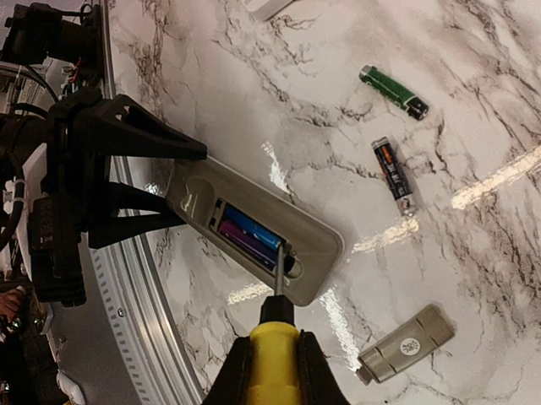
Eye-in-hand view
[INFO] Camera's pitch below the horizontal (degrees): 58
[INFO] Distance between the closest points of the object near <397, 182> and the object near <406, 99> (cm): 1.8
